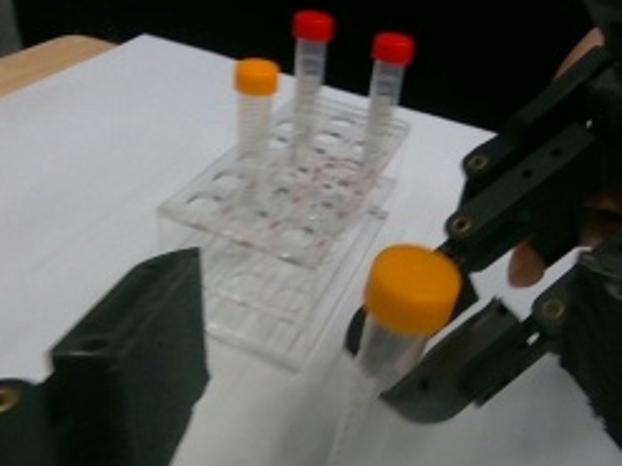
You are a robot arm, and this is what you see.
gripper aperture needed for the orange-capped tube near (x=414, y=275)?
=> 0.7 inches.
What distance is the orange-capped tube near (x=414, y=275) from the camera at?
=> 4.9 inches.
